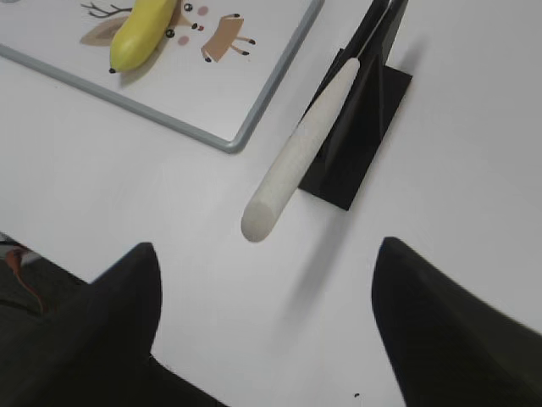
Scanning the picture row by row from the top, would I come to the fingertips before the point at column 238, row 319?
Yes.
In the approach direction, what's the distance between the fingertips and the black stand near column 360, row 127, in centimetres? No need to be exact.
27 cm.
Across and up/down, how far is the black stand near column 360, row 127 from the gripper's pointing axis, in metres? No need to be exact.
Move the gripper 0.09 m to the right and 0.04 m down.
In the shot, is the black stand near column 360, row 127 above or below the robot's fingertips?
The black stand near column 360, row 127 appears above the robot's fingertips in the shot.
